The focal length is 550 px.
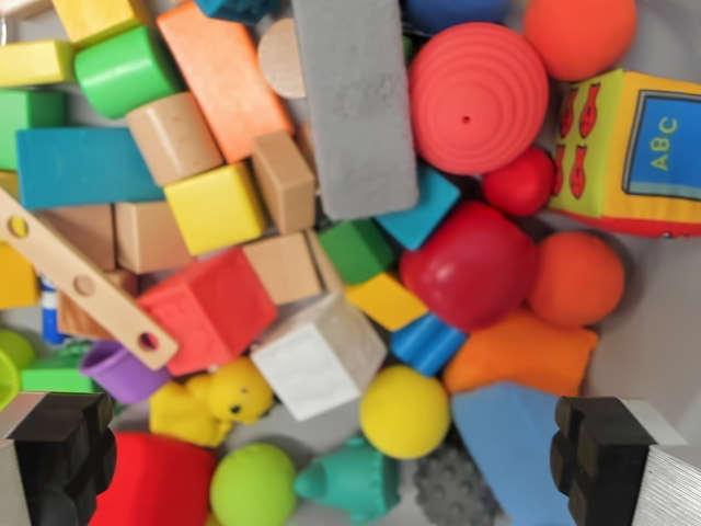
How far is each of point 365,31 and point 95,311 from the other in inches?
8.89

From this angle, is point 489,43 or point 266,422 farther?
point 266,422

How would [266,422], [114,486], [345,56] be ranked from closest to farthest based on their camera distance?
[345,56], [114,486], [266,422]

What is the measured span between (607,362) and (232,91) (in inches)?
11.43

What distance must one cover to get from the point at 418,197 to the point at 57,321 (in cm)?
25.3

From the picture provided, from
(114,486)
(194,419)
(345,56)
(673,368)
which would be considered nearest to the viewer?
(345,56)

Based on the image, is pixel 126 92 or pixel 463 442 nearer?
pixel 126 92

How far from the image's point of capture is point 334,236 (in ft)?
1.143

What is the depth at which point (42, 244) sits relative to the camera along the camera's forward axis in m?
0.332

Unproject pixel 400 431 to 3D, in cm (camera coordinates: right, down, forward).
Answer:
(2.7, 10.8, 36.2)

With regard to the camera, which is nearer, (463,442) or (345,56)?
(345,56)

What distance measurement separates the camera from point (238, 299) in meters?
0.351

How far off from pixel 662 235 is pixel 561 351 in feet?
0.321

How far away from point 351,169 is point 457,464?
21.6cm

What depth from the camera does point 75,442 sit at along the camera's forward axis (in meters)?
0.094

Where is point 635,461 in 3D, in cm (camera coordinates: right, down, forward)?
(4.6, 3.2, 9.2)

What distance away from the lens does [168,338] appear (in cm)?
33.9

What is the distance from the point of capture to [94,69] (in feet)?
1.040

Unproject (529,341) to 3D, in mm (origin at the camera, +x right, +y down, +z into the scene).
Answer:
(112, 50, 362)

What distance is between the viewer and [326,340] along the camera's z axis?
336 mm

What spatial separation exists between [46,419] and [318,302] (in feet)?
0.945

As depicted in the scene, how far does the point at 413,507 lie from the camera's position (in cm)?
43.3

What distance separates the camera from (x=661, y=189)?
0.294 metres
